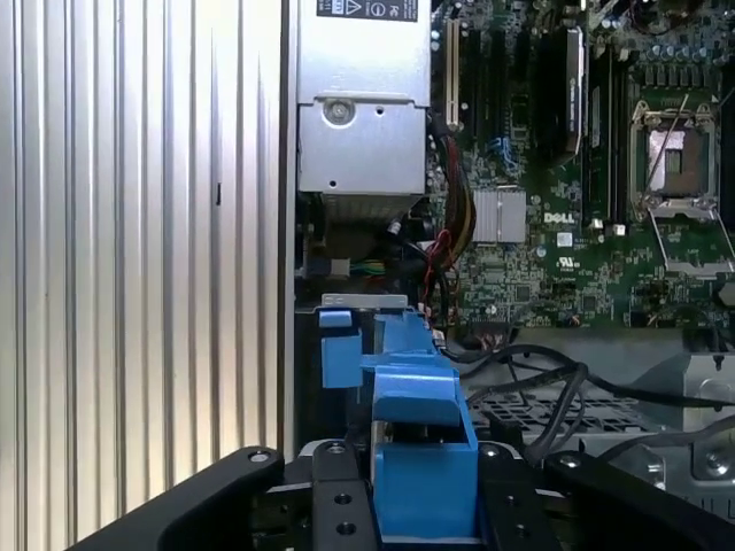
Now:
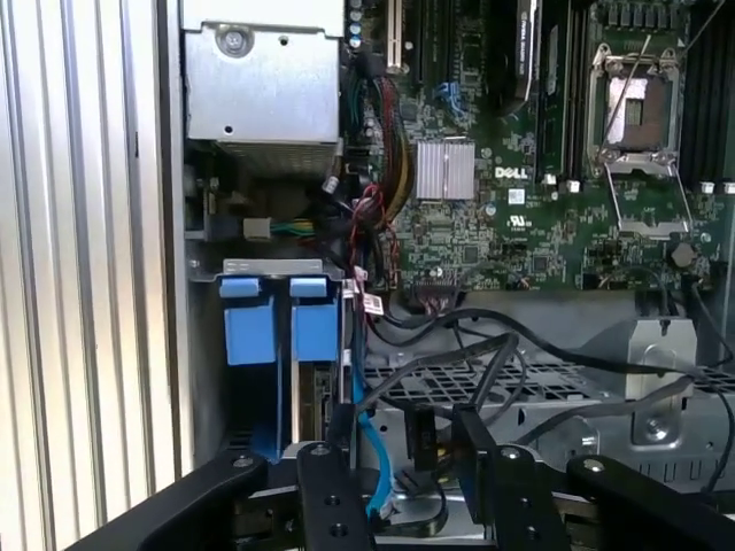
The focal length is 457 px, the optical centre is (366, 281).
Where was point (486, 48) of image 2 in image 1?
[533, 107]
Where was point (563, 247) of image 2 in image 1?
[610, 286]
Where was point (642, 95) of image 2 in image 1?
[680, 146]
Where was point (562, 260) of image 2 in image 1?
[609, 298]
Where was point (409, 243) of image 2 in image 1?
[465, 283]
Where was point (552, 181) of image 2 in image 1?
[599, 225]
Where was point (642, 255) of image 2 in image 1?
[689, 294]
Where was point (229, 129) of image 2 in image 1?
[333, 183]
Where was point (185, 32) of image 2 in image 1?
[300, 105]
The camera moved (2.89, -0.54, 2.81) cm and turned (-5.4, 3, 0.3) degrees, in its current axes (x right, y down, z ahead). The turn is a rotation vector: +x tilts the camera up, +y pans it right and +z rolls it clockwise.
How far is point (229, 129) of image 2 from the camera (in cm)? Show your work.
In image 1: (333, 183)
Lens distortion: small
With the camera's turn undone = (333, 183) rotated by (5.4, -3, -0.3) degrees = (307, 136)
Parallax in x = 307 − 229 = 78 px
Pixels from centre = 307 − 366 = -59 px
Depth = (focal length × move right − pixels from centre × move ahead) ÷ parallax = (457 × 2.89 − (-59) × 2.81) ÷ 78 = (1320.73 − (-165.79)) ÷ 78 = 1486.52 ÷ 78 = 19.1 cm
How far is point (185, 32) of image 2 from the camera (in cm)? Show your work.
In image 1: (300, 105)
Lens distortion: small
With the camera's turn undone = (300, 105) rotated by (5.4, -3, -0.3) degrees = (271, 52)
Parallax in x = 271 − 185 = 86 px
Pixels from centre = 271 − 366 = -95 px
Depth = (focal length × move right − pixels from centre × move ahead) ÷ parallax = (457 × 2.89 − (-95) × 2.81) ÷ 86 = (1320.73 − (-266.95)) ÷ 86 = 1587.68 ÷ 86 = 18.5 cm
